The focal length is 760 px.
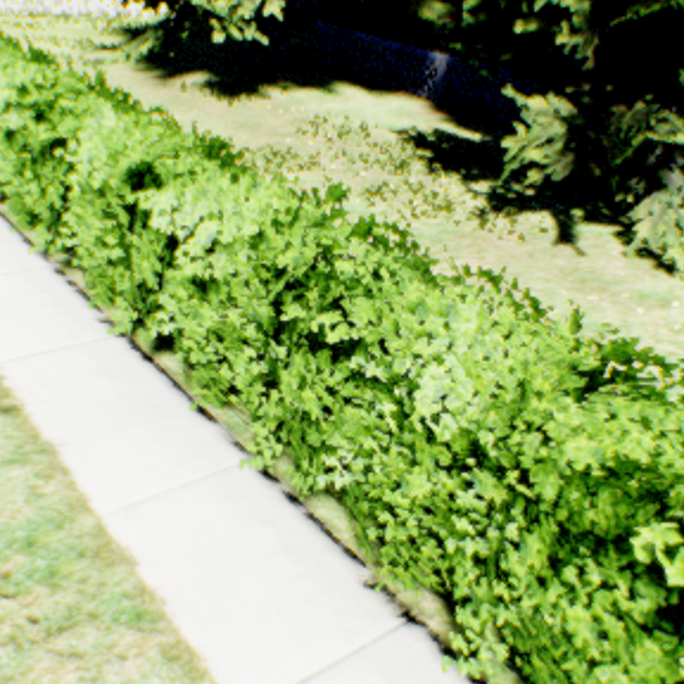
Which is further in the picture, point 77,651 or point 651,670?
point 77,651

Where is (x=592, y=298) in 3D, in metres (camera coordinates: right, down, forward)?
(2.95, -0.49, 8.91)

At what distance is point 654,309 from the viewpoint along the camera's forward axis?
351 inches

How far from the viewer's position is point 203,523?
494 centimetres

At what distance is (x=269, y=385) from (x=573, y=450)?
3.13 m

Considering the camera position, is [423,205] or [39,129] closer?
[39,129]

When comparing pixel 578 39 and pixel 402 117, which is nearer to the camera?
pixel 578 39

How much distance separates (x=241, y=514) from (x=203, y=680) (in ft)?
4.31

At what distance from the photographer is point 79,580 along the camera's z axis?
14.5ft

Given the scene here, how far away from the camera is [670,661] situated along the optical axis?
3.17 m

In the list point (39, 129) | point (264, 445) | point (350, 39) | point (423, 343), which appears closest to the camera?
point (423, 343)

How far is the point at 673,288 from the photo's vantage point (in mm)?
9551

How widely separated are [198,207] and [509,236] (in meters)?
6.22

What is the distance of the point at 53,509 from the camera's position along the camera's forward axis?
4.93 m

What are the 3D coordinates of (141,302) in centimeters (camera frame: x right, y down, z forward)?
(-170, -31, 650)

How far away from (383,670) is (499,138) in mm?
13687

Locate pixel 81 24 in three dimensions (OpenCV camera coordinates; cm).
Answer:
(-810, -981, 2442)

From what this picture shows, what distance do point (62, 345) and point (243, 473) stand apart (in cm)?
242

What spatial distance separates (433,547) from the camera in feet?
14.1

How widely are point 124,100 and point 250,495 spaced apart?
15.4 feet

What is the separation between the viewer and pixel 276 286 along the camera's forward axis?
473cm

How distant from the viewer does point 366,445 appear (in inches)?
175

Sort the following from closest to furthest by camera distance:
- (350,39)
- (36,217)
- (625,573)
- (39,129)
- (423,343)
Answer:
(625,573) < (423,343) < (39,129) < (36,217) < (350,39)
